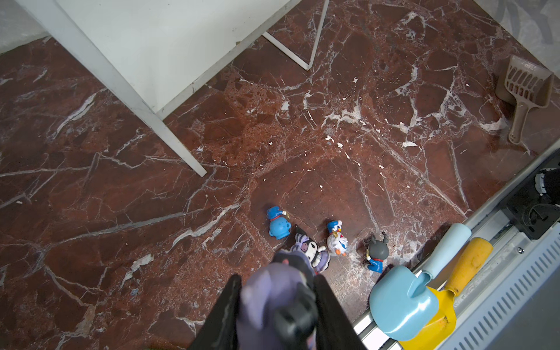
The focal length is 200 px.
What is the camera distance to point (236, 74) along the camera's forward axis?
39.1 cm

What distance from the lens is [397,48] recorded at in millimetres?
433

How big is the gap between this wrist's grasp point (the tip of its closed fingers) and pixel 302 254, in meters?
0.021

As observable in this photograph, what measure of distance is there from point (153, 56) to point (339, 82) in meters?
0.326

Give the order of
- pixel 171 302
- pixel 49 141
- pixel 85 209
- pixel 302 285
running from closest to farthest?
pixel 302 285, pixel 171 302, pixel 85 209, pixel 49 141

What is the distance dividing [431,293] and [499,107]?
1.302 ft

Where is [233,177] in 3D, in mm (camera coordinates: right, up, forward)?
(-78, -5, 336)

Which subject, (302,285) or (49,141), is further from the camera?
(49,141)

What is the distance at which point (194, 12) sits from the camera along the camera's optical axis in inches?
8.39

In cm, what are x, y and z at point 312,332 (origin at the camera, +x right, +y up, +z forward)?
(1.1, -5.0, 6.7)

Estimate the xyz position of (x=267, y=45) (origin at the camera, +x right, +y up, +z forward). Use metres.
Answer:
(-0.024, 0.253, 0.415)

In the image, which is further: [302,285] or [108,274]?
[108,274]

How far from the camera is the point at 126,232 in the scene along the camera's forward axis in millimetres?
303

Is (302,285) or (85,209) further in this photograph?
(85,209)

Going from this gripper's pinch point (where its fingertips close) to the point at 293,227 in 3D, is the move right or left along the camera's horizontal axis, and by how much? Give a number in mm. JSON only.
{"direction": "right", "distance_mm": 24}

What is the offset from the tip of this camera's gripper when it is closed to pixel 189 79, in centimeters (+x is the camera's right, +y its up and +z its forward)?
(-8.7, 13.7, 9.7)

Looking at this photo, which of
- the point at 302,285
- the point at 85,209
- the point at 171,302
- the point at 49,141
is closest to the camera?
the point at 302,285

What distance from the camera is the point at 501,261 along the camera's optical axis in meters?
0.320

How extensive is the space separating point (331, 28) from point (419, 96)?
0.233m

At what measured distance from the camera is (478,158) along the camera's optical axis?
0.372 meters

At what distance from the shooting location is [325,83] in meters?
0.398

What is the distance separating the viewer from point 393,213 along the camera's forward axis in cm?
33.5

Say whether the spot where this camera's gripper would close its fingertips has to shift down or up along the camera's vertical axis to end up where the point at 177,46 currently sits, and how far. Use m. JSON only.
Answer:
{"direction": "up", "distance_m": 0.172}

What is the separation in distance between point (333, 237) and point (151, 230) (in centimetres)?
28.0

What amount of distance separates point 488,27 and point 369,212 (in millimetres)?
536

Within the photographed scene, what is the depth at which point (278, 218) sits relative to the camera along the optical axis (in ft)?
0.975

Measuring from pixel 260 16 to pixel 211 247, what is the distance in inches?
11.66
